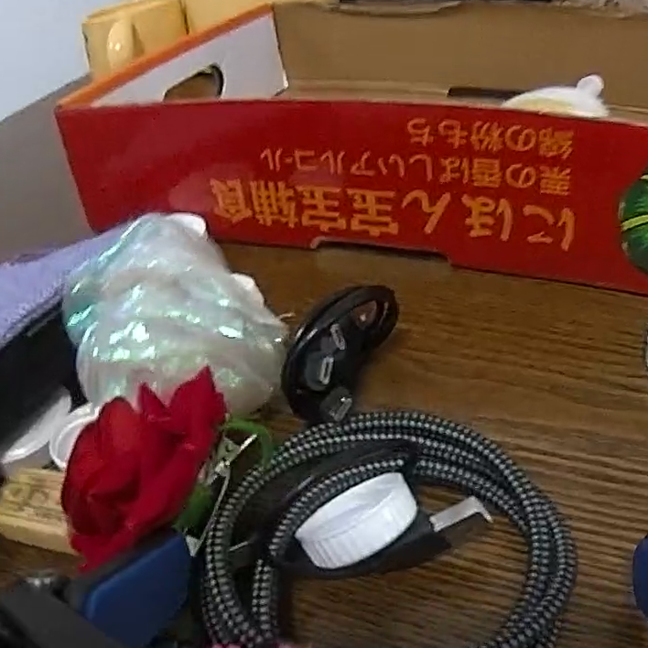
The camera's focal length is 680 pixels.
Looking at the gripper camera image, is the white cap at x=354, y=525 wider than 40 mm?
=> No.
When the cardboard box at x=354, y=121 is the comparison point, does the white cap at x=354, y=525 sit farther from the camera or closer to it?
=> Closer.
As seen in the frame, should the white cap at x=354, y=525 be carried up or down to reach the cardboard box at x=354, y=121?
=> Up.
